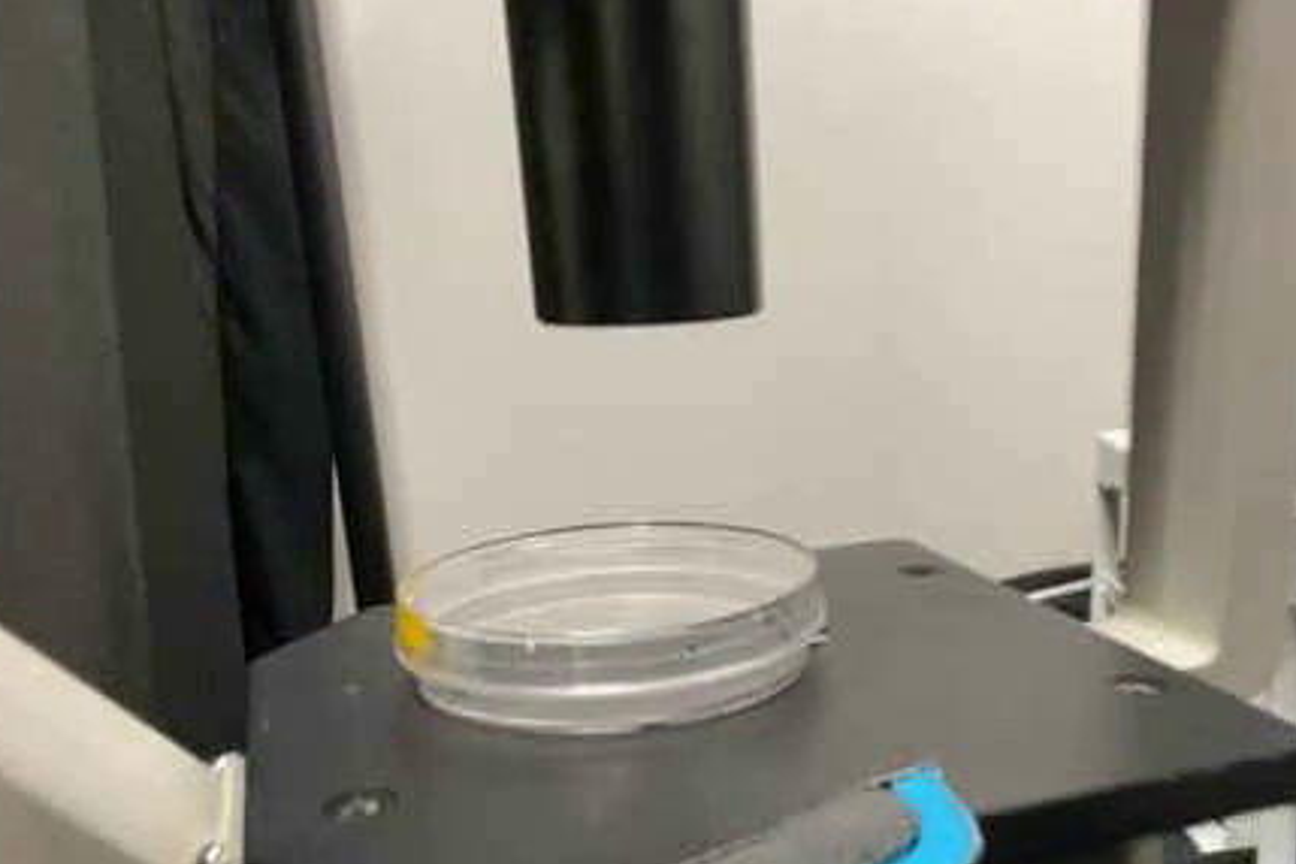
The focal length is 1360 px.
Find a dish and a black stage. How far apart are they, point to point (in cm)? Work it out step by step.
Dish: at (608, 678), depth ≈ 26.4 cm
Black stage: at (1019, 714), depth ≈ 26.2 cm
Offset in the image plane ≈ 8.0 cm
Depth offset = 26.4 - 26.2 = 0.2 cm
Total distance = √(offset in the image plane² + depth offset²) = √(8.0² + 0.2²) = 8.0 cm
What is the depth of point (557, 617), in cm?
29.1
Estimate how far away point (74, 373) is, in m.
0.777
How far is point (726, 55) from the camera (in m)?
0.245
